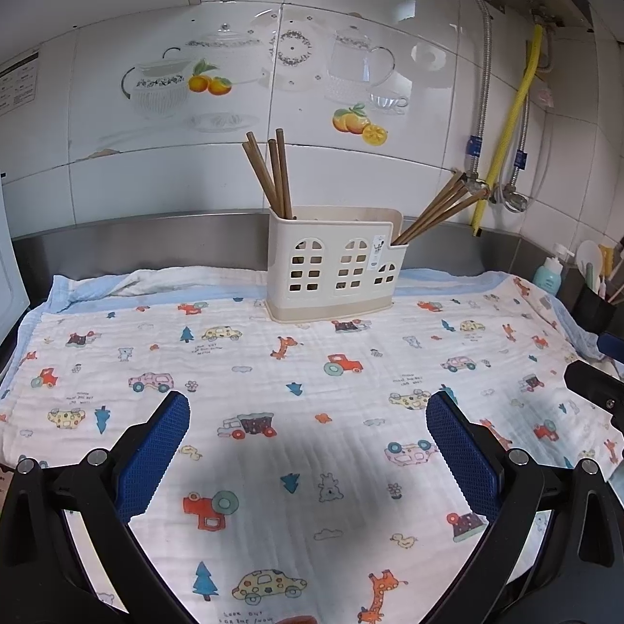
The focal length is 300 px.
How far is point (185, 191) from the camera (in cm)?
40.5
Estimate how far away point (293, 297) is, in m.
0.379
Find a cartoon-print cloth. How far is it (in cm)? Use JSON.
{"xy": [308, 492], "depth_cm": 20.7}
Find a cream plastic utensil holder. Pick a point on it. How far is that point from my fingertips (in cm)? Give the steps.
Where the fingertips would meet: at (307, 387), depth: about 13.1 cm
Cream plastic utensil holder: at (332, 258), depth: about 35.9 cm
Forward = object depth - fingertip depth = 35.9 - 13.1 = 22.8 cm
Right of the fingertips: about 3.1 cm
Down from the fingertips: about -9.8 cm
Distance = sqrt(forward^2 + right^2 + down^2) = sqrt(22.8^2 + 3.1^2 + (-9.8)^2) = 25.0 cm
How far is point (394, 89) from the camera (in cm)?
37.9
